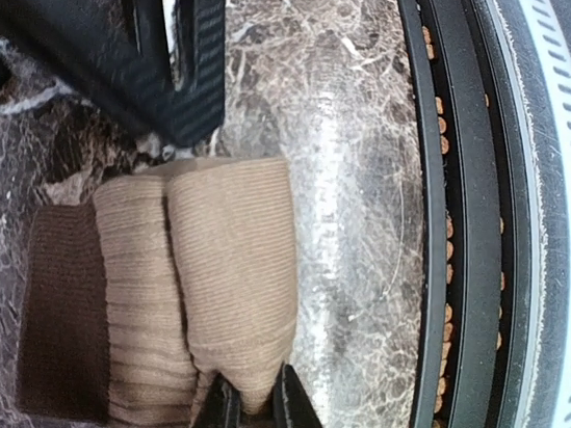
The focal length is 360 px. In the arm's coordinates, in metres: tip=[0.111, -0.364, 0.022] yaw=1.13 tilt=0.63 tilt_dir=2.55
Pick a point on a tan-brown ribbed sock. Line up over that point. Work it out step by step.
Tan-brown ribbed sock: pixel (154, 374)
Going straight down, the gripper lands at: (256, 380)
Offset right in the picture ≈ -0.029 m
Offset up in the picture ≈ 0.003 m
Picture right, in the arm's axes = (cos(yaw), sin(yaw)) = (cos(1.13), sin(1.13)) = (0.427, 0.904)
Picture up, in the arm's axes = (-sin(yaw), cos(yaw)) = (-0.904, 0.427)
Move = offset right × picture right + offset up × picture up = -0.029 × (0.427, 0.904) + 0.003 × (-0.904, 0.427) = (-0.015, -0.025) m
Goal = tip + move = (0.111, -0.364) + (-0.015, -0.025) = (0.096, -0.389) m
Length of the move = √((-0.015)² + (-0.025)²) = 0.029 m
Lined up already (within 0.02 m)? 0.029 ≥ 0.02, so no
